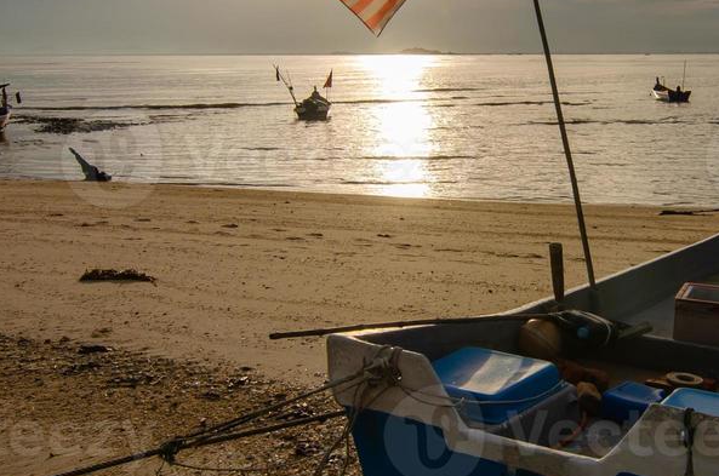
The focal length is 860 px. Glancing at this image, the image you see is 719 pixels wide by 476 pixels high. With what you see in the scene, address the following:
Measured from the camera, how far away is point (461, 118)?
64.5 meters

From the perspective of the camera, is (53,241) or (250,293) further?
(53,241)

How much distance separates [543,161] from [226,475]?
29.6 m

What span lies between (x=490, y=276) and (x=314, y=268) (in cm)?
235

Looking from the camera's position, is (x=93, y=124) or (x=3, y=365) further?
(x=93, y=124)

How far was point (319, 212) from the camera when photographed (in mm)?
17377

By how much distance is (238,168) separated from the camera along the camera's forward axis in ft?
111

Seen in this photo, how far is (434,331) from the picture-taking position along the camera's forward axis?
526cm

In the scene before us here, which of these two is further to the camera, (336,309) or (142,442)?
(336,309)

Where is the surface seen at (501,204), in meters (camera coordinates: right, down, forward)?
(3.15, -0.75, 18.51)

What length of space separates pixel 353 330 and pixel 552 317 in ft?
4.84

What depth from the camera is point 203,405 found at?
7.07 m

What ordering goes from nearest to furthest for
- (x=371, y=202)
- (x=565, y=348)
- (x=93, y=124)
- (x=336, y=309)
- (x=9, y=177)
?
(x=565, y=348)
(x=336, y=309)
(x=371, y=202)
(x=9, y=177)
(x=93, y=124)

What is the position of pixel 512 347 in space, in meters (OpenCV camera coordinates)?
(1.02, 0.72, 5.61)

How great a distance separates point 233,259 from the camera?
12367 mm

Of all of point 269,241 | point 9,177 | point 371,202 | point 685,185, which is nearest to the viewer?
point 269,241

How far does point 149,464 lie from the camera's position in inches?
240

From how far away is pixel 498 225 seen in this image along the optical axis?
15139 mm

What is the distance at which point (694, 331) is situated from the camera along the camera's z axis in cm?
565

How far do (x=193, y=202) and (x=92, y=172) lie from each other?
7392 mm

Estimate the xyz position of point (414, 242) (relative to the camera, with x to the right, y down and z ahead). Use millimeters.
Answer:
(909, 62, 13425)

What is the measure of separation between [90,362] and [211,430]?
3.25 m

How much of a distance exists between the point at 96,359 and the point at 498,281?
468 centimetres
